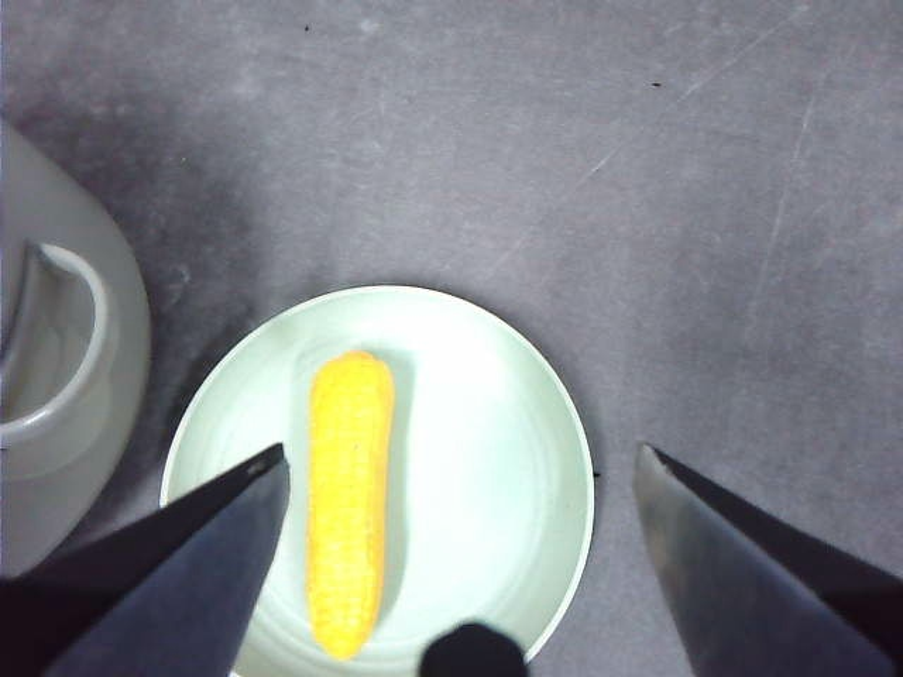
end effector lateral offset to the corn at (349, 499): 2 in to the left
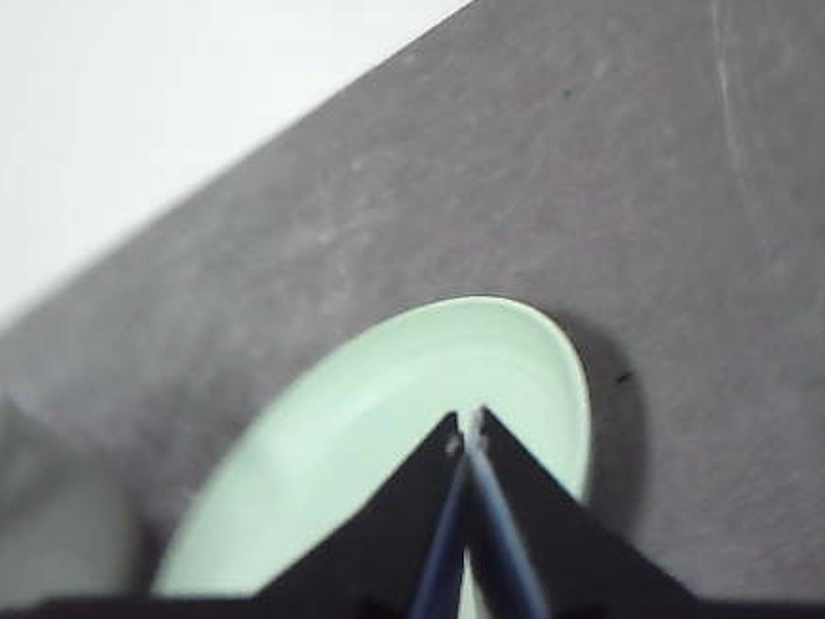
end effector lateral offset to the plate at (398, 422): 1 in to the left
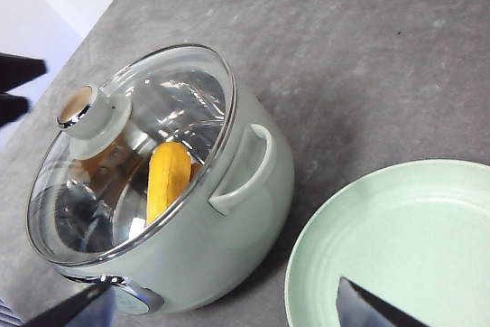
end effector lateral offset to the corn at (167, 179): 2 in to the left
